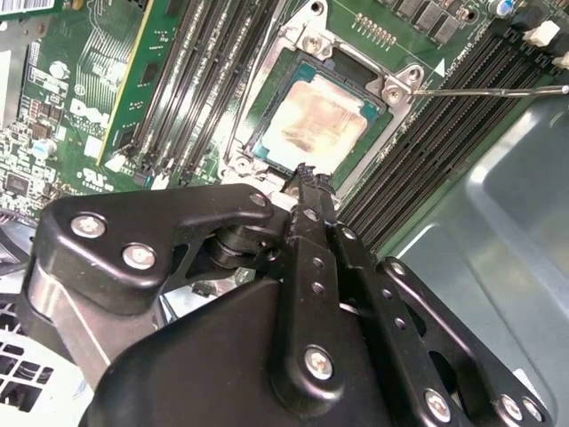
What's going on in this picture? A black robotic gripper is reaching over a computer circuit board with a processor seated in a metal-framed socket.
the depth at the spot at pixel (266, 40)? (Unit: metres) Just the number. 0.16
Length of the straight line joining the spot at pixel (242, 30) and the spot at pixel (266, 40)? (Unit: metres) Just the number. 0.01
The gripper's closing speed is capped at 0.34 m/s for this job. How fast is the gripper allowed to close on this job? It may close at up to 0.34 m/s.
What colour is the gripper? The gripper is black.
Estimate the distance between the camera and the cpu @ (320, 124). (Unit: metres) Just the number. 0.18
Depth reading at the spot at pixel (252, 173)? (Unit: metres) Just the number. 0.19
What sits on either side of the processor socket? Rows of memory slots
